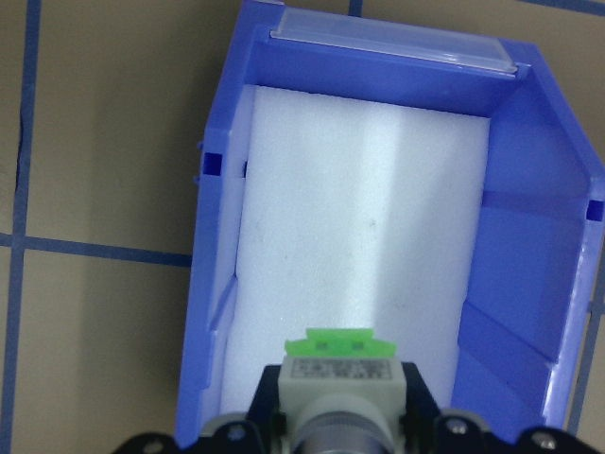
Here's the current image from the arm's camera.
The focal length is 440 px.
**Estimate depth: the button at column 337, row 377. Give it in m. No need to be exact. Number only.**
0.14

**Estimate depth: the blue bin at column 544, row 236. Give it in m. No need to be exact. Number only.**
0.27

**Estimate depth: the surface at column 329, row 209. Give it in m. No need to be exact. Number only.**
0.34

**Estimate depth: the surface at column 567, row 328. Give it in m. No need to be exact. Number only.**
0.25

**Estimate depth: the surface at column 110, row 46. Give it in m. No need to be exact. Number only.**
0.33

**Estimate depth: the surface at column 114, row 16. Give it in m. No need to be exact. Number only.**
0.32

